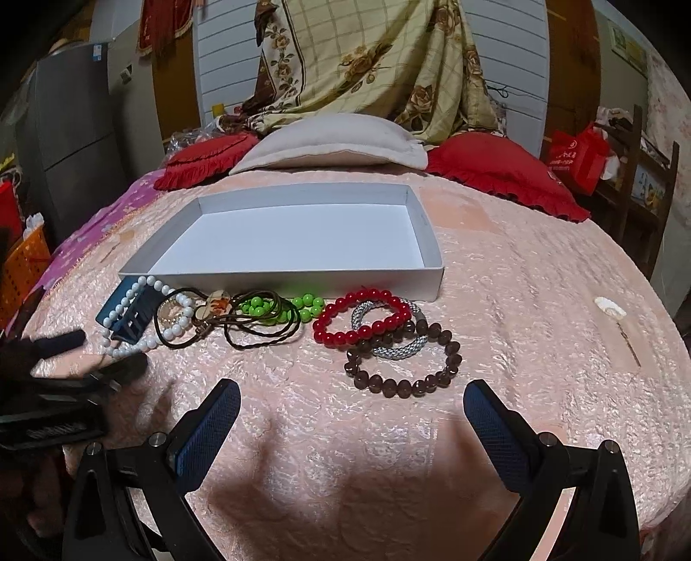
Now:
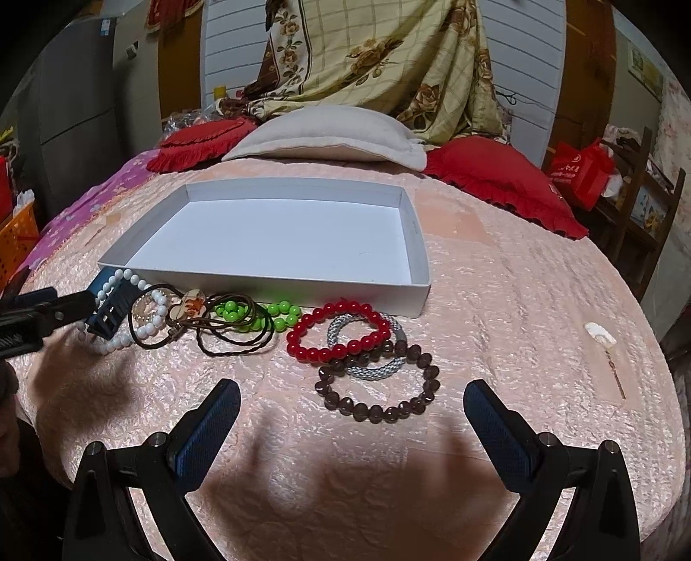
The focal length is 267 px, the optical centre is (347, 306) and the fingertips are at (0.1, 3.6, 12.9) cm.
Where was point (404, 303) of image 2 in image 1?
[420, 286]
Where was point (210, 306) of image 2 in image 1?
[236, 304]
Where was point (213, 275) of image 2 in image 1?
[236, 274]
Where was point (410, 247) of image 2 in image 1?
[421, 237]
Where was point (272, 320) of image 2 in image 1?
[298, 312]
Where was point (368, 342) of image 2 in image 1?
[391, 323]
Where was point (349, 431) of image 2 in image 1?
[380, 407]
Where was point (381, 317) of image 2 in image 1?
[400, 302]
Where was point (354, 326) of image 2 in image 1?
[375, 312]
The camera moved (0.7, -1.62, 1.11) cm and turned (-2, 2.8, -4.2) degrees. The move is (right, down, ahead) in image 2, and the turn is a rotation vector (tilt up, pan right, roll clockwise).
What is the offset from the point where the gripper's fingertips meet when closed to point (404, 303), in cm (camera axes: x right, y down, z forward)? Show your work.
In image 1: (420, 286)
Lens distortion: small
With the camera's turn undone = (420, 286) rotated by (2, -2.8, 4.2) degrees = (408, 282)
Shift in y = 282 - 303 = -21 px
Pixels from centre = 282 - 306 = -24 px
Depth = (focal length × move down - pixels from centre × move ahead) / shift = (267 × (-1.62) - (-24) × 1.11) / (-21) = (-432.54 - (-26.64)) / (-21) = -405.9 / (-21) = 19.3 cm
Right of the camera = (x - centre x) × depth / focal length = (404 - 347) × 19.3 / 267 = 4.1 cm
Down from the camera = (y - centre y) × depth / focal length = (303 - 306) × 19.3 / 267 = -0.2 cm
From the fingertips = (right, down, depth) - fingertips = (4.1, -0.2, 19.3) - (0.1, 3.6, 12.9) = (4.0, -3.8, 6.4) cm
Between the fingers? no
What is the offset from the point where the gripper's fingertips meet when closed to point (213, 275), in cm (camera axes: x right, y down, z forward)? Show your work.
In image 1: (236, 274)
Lens distortion: small
With the camera's turn undone = (236, 274) rotated by (2, -2.8, 4.2) degrees = (223, 255)
Shift in y = 255 - 275 = -20 px
Pixels from centre = 255 - 306 = -51 px
Depth = (focal length × move down - pixels from centre × move ahead) / shift = (267 × (-1.62) - (-51) × 1.11) / (-20) = (-432.54 - (-56.61)) / (-20) = -375.93 / (-20) = 18.8 cm
Right of the camera ≈ -10.4 cm
Down from the camera ≈ -2.4 cm
From the fingertips = (right, down, depth) - fingertips = (-10.4, -2.4, 18.8) - (0.1, 3.6, 12.9) = (-10.5, -6.0, 5.9) cm
Between the fingers? no
